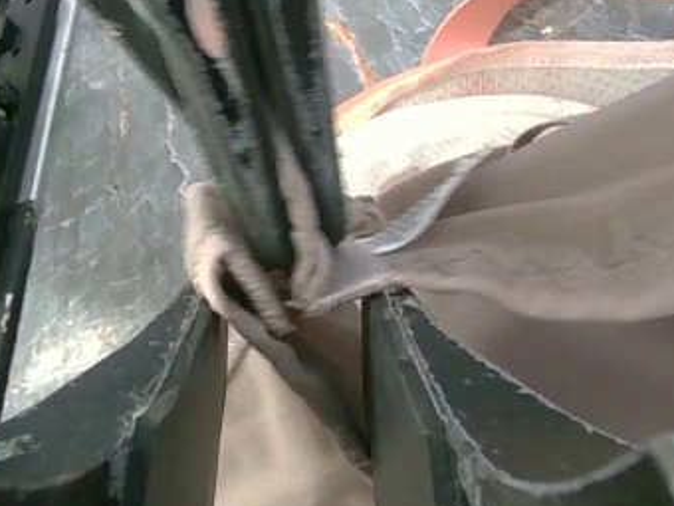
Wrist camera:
Pixel [48, 465] is at a depth of 0.068 m.
In this photo, of pixel [556, 272] and pixel [437, 459], the one closer to the camera is pixel [437, 459].
Judging by eye, pixel [492, 22] is 0.295 m from the camera.
The estimated depth of pixel [90, 82] from the camera is 0.409 m.
The depth at pixel [181, 108] is 0.133 m.
The camera sees pixel [230, 106] at a depth of 0.112 m.
